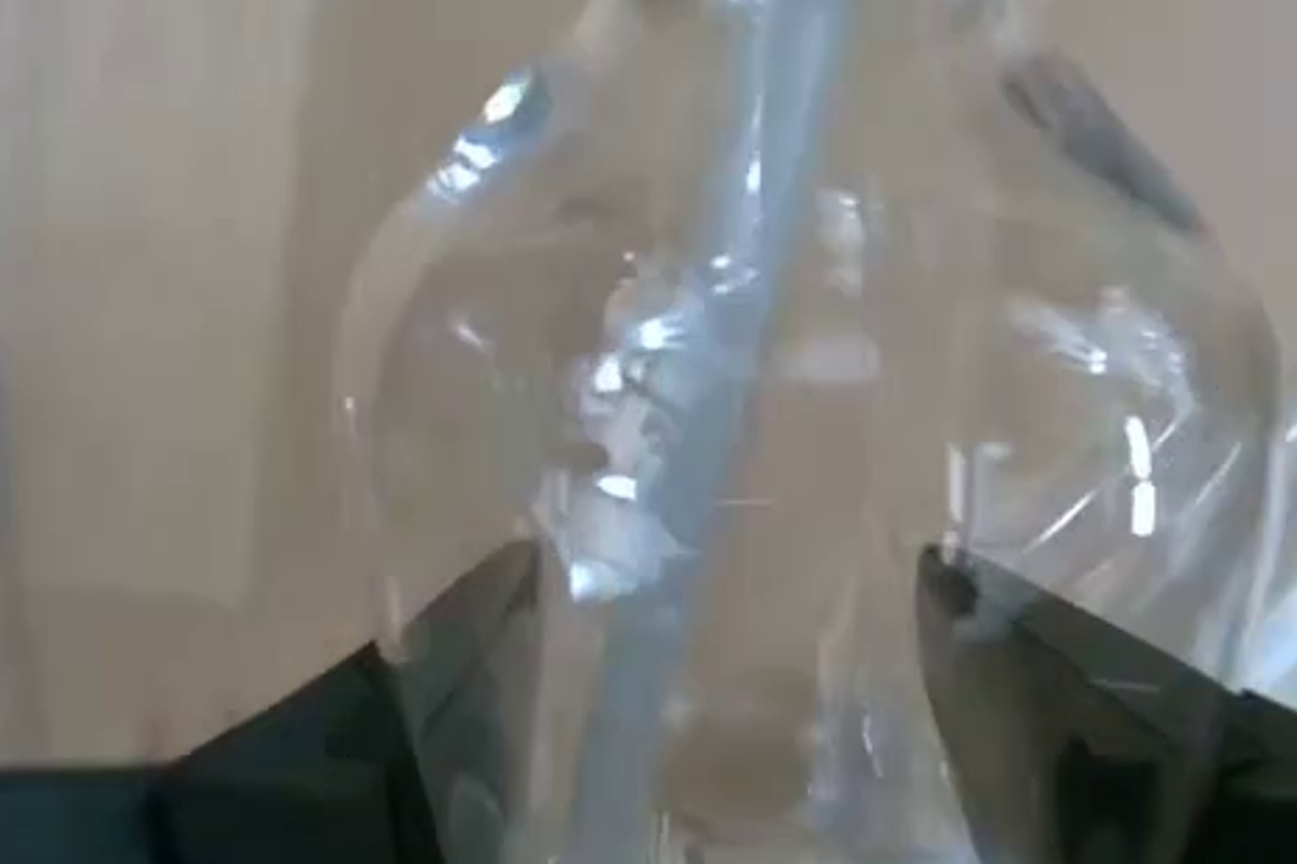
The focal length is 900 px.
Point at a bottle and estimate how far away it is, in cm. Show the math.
Pixel: (778, 339)
Edge pixels: (354, 454), (1268, 448)
Size in the image = sqrt((1268 - 354)**2 + (454 - 448)**2) = 914 px
Real size ~ 18.8 cm
Depth = focal length * real size / size in the image = 900 * 18.8 / 914 = 18.5 cm
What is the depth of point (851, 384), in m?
0.18
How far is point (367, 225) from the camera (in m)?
0.17
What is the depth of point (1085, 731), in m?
0.07
